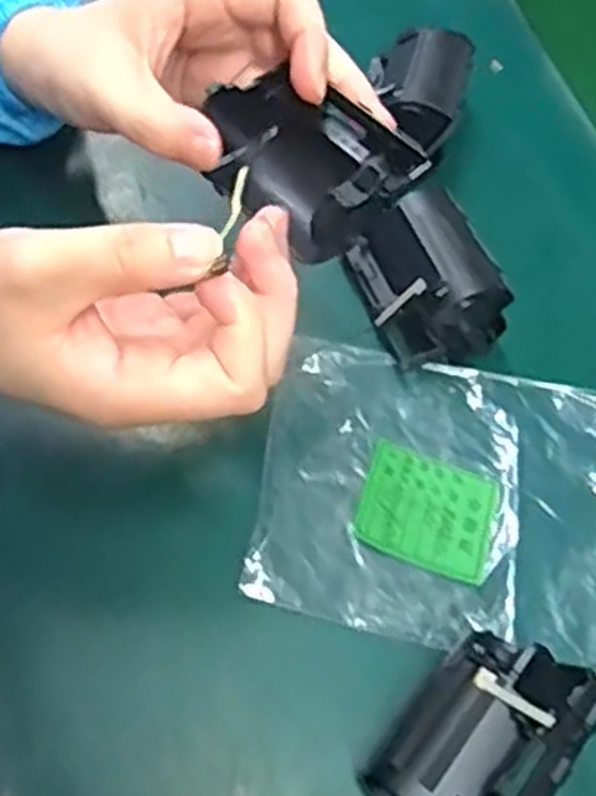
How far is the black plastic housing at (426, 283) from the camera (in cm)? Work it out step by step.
Opposite edges: (381, 214), (477, 361)
Physical size: about 7.6 cm
Size in pixels = sqrt((477 - 381)^2 + (361 - 214)^2) = 176 px
Focal length: about 910 px
Depth = focal length * physical size / size in pixels = 910 * 7.6 / 176 = 39.3 cm
